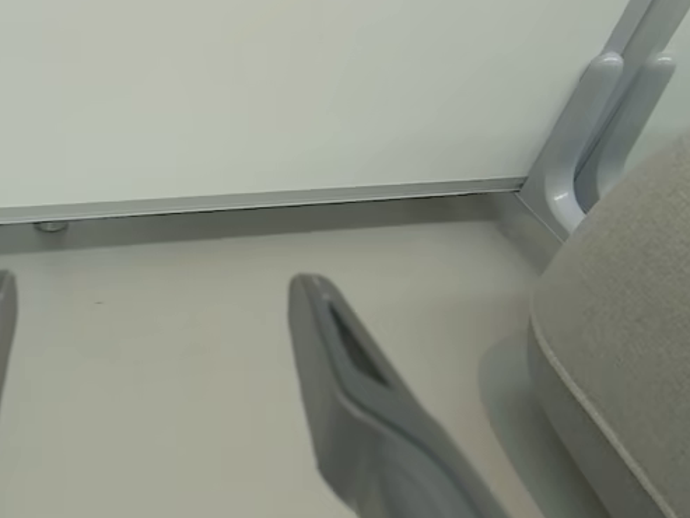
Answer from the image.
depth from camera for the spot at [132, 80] Around 57.0 cm.
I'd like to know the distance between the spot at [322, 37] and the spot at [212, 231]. I'd say 26.1 cm.
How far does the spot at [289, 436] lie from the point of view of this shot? Around 61.1 cm.
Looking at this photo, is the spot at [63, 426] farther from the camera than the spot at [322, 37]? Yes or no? No
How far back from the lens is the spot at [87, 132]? Depth: 58.4 cm.
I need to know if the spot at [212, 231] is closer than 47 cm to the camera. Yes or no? No
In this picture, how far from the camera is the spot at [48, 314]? I'd say 62.4 cm.
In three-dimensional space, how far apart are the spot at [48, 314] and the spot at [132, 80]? Approximately 24.2 cm.
